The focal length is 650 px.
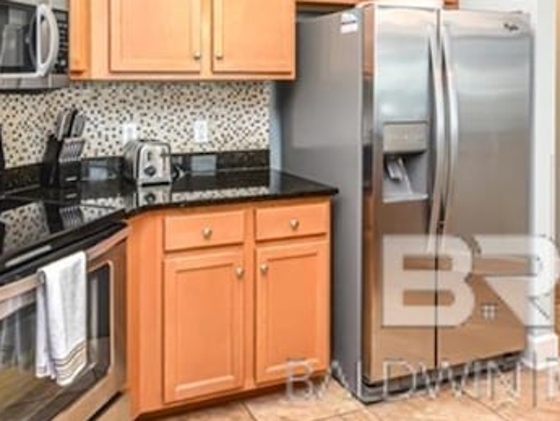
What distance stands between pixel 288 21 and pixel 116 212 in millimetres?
1253

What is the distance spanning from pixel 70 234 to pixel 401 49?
145 centimetres

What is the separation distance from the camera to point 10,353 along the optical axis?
170cm

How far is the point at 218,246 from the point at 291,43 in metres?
1.01

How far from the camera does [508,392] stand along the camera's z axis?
286 centimetres

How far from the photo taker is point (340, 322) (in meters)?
2.90

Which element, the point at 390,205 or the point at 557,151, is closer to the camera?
the point at 390,205

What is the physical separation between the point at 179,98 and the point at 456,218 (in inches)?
55.8

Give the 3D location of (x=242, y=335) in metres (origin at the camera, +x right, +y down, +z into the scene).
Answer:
(-0.15, 0.50, 2.65)

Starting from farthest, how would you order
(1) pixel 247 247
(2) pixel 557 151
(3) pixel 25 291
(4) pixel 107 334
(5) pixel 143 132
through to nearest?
(2) pixel 557 151, (5) pixel 143 132, (1) pixel 247 247, (4) pixel 107 334, (3) pixel 25 291

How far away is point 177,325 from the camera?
8.28ft

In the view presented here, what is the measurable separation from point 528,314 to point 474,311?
13.2 inches

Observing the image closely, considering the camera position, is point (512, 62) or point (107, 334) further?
point (512, 62)

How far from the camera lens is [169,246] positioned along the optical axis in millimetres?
2464

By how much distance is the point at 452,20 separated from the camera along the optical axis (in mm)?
2606

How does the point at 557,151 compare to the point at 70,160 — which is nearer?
the point at 70,160

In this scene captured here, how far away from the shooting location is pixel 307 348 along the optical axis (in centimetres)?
280

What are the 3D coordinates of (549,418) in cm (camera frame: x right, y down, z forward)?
(106, 81, 263)

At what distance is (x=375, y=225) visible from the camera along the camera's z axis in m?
2.63

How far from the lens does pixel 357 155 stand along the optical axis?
2.63 meters

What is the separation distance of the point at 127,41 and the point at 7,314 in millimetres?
1368

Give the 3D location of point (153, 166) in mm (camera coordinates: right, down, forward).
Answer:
(-543, -190, 2769)

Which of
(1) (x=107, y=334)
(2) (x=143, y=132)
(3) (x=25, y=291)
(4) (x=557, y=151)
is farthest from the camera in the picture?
(4) (x=557, y=151)
